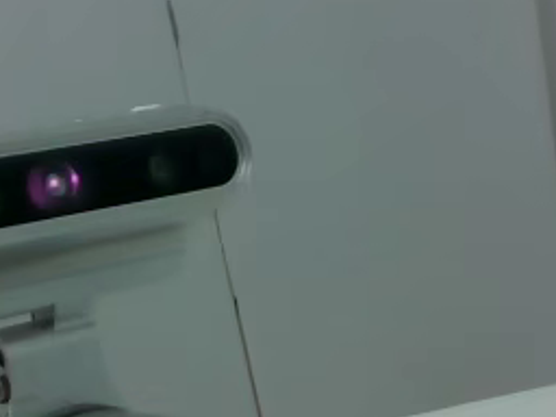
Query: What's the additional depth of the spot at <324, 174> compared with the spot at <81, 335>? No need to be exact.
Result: From the viewpoint, the spot at <324, 174> is farther than the spot at <81, 335> by approximately 1.1 meters.
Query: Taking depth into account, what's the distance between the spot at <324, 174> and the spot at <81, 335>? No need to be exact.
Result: Going straight from the spot at <324, 174> to the spot at <81, 335> covers 1.1 meters.
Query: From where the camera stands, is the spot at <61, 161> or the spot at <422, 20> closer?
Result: Between the spot at <422, 20> and the spot at <61, 161>, the nearer to the camera turns out to be the spot at <61, 161>.
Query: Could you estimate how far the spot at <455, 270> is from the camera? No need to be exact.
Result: Measured from the camera, the spot at <455, 270> is 1.5 meters away.
